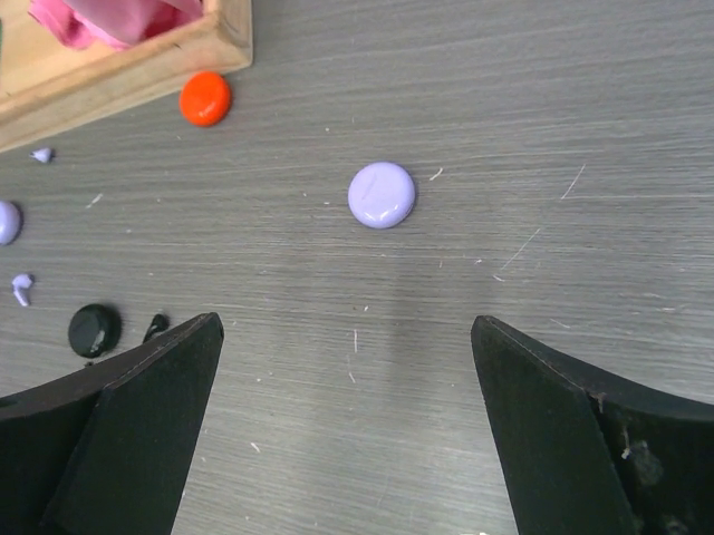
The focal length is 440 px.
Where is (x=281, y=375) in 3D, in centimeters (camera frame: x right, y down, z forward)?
(-5.3, 7.9, 33.7)

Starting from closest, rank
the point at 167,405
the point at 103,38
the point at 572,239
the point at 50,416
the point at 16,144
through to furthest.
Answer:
the point at 50,416, the point at 167,405, the point at 572,239, the point at 103,38, the point at 16,144

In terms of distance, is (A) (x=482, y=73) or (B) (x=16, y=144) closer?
(A) (x=482, y=73)

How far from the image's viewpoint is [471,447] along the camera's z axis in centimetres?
28.4

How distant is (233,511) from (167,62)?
1.243 ft

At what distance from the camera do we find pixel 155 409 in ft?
0.337

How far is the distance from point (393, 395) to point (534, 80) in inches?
9.64

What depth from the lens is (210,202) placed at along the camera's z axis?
0.388 m

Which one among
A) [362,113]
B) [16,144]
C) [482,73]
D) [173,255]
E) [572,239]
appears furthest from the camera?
[16,144]

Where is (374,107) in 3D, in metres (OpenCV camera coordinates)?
(0.019, -0.132, 0.350)

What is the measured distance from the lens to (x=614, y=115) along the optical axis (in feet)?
0.947

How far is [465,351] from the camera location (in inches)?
11.62

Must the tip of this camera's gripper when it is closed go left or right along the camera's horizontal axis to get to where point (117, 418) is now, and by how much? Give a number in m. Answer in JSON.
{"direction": "left", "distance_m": 0.044}

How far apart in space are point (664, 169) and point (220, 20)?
0.345m

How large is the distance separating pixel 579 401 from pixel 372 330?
0.242 m

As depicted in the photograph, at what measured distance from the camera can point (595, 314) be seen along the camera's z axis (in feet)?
0.896

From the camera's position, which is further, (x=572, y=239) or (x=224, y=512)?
(x=224, y=512)

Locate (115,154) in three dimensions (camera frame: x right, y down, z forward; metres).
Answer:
(-0.238, -0.119, 0.439)

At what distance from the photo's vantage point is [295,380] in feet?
1.090

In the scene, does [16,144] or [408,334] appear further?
[16,144]

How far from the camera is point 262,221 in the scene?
14.43 inches

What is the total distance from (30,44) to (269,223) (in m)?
0.410

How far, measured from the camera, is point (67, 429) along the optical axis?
0.072 metres

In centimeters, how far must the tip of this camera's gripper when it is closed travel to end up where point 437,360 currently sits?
16.8

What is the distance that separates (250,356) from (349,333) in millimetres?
85

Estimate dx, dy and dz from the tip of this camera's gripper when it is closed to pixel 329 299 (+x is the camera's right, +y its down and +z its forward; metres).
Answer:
(-0.014, 0.003, 0.185)

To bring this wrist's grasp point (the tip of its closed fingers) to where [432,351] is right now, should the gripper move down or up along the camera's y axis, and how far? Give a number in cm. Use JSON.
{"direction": "down", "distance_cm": 3.7}
